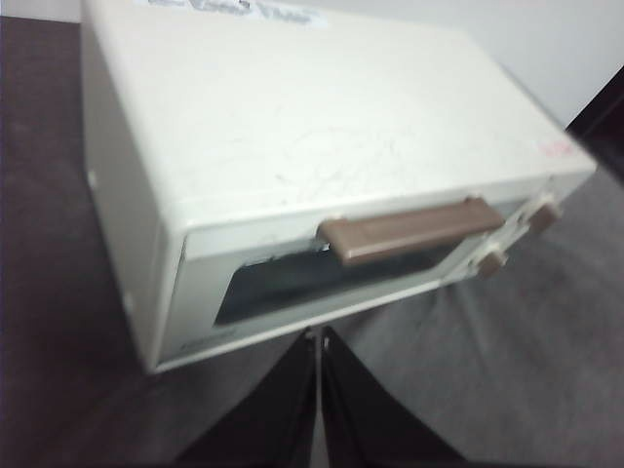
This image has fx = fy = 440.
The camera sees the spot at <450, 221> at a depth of 280 millimeters.
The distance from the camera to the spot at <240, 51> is 291 millimeters.
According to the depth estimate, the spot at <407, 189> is 265 millimeters from the camera.
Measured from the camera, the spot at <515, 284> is 574 millimeters away.
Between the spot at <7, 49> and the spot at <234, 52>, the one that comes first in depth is the spot at <234, 52>.
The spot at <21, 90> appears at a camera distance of 486 millimeters.
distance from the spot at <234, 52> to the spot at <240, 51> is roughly 5 millimeters
